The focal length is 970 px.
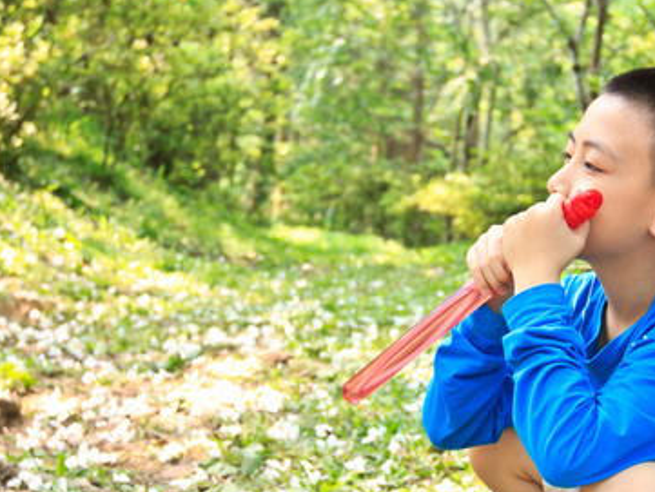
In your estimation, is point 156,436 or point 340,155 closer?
point 156,436

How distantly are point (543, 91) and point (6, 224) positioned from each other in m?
11.7

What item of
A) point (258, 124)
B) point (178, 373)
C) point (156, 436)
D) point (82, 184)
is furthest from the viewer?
point (258, 124)

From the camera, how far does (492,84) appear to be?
16.0 metres

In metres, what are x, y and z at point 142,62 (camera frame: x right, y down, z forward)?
(-1.80, -1.80, 9.68)

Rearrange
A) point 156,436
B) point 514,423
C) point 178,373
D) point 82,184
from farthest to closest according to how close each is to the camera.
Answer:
point 82,184 > point 178,373 > point 156,436 > point 514,423

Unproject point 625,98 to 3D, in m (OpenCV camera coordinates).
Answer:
(0.62, -0.31, 2.00)

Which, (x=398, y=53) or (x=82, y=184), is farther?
(x=398, y=53)

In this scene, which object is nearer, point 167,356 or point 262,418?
point 262,418

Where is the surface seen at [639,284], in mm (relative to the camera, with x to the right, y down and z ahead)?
(673, 82, 2050)

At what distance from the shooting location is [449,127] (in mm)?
21750

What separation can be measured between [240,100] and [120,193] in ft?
7.66

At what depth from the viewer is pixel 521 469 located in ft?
7.21

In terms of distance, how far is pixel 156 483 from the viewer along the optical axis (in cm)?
342

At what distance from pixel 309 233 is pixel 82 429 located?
9.82m

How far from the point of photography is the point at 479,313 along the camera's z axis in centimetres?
217

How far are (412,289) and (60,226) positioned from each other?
9.62 feet

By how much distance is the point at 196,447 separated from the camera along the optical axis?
3823 millimetres

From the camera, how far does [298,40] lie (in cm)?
1575

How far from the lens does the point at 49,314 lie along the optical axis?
231 inches

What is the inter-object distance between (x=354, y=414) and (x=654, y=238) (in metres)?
2.42

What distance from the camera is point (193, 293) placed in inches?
281

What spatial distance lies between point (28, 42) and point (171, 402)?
485 centimetres
